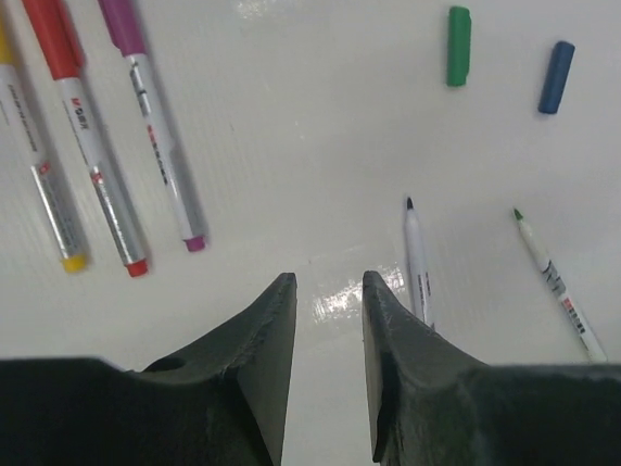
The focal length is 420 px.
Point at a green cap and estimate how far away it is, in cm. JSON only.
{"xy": [458, 47], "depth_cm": 23.3}
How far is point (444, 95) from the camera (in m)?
0.24
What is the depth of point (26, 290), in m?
0.21
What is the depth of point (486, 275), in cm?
26.6
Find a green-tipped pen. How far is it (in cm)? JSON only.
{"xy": [559, 288], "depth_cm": 27.2}
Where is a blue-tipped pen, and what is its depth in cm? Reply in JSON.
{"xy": [417, 268], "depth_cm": 25.0}
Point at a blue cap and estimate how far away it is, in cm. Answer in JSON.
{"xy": [556, 77], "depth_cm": 25.1}
